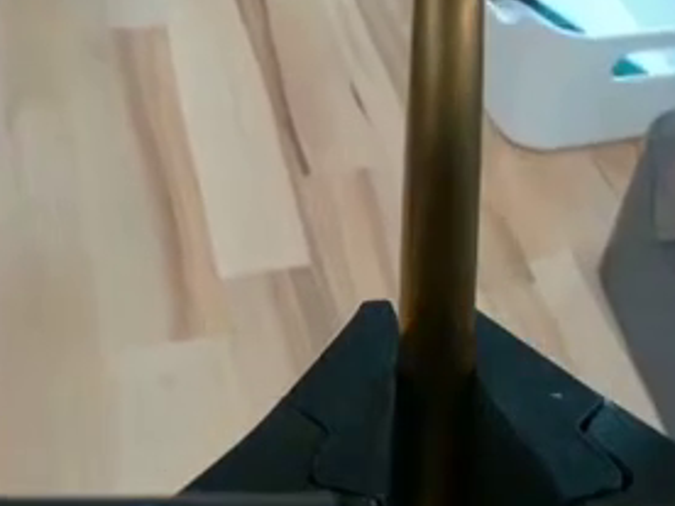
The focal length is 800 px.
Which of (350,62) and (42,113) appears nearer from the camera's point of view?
(42,113)

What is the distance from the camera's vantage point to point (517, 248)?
14.58 inches

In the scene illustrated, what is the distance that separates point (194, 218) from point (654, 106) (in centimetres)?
23.4

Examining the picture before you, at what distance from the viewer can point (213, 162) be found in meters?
0.386

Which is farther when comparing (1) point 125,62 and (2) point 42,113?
(1) point 125,62

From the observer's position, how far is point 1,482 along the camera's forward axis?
288mm

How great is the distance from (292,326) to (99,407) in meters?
0.081

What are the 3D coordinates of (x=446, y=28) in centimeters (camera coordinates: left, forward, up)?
(-1.1, 8.2, 2.4)

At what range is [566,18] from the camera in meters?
0.470

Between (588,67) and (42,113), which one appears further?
(42,113)

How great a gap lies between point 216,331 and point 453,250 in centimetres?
25.7

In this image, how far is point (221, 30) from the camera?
444 millimetres

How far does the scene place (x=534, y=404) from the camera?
0.076 metres

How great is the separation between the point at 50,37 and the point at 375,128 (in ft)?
0.606

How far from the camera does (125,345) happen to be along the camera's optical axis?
324mm

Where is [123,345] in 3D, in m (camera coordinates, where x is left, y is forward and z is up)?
(0.085, 0.324, -0.037)

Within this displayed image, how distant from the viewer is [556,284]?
36.0 cm
